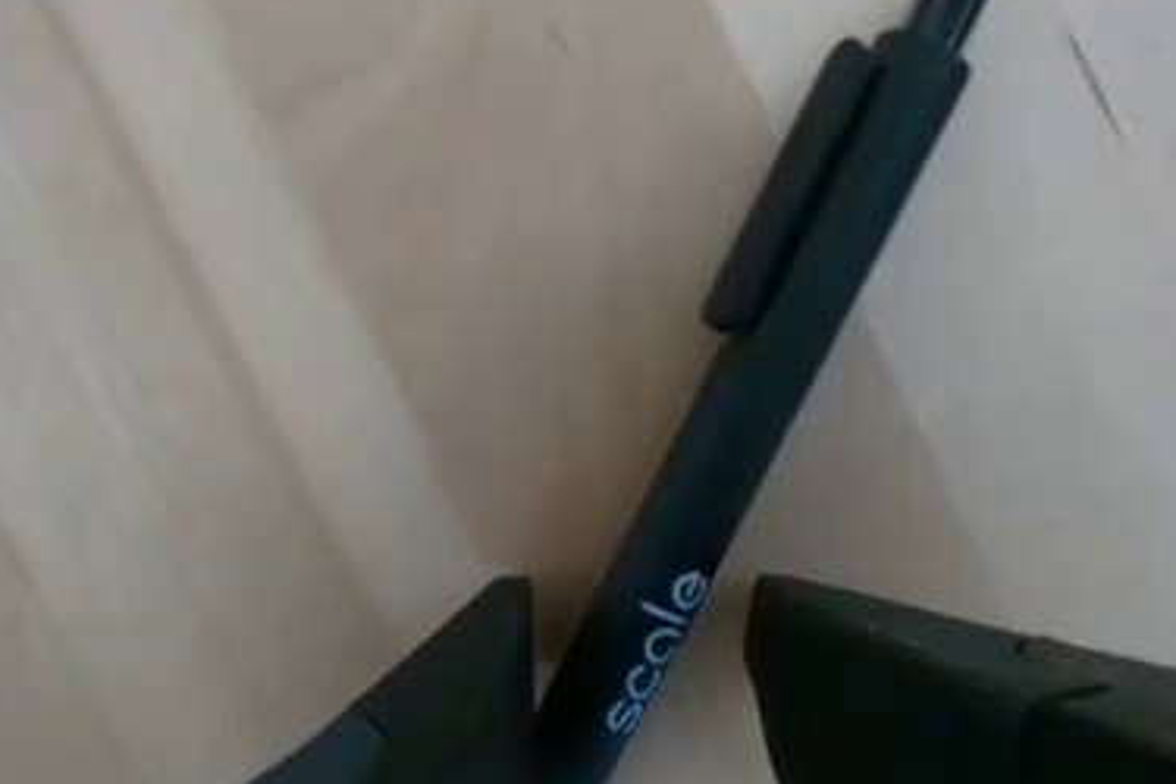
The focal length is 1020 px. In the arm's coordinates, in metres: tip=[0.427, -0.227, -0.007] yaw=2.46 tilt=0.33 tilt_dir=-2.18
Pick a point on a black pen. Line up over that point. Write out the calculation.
Black pen: pixel (747, 424)
Where the gripper would land: (643, 644)
Error right in the picture ~ 0.010 m
Error up in the picture ~ 0.023 m
Picture right, in the arm's axes = (cos(yaw), sin(yaw)) = (cos(2.46), sin(2.46)) = (-0.777, 0.630)
Picture up, in the arm's axes = (-sin(yaw), cos(yaw)) = (-0.630, -0.777)
Move = error right * picture right + error up * picture up = 0.010 * (-0.777, 0.630) + 0.023 * (-0.630, -0.777) = (-0.022, -0.012) m
Goal = tip + move = (0.427, -0.227) + (-0.022, -0.012) = (0.405, -0.239) m
Distance to move = sqrt((-0.022)**2 + (-0.012)**2) = 0.025 m
Lined up to begin with (within 0.02 m)? 0.025 >= 0.02, so no
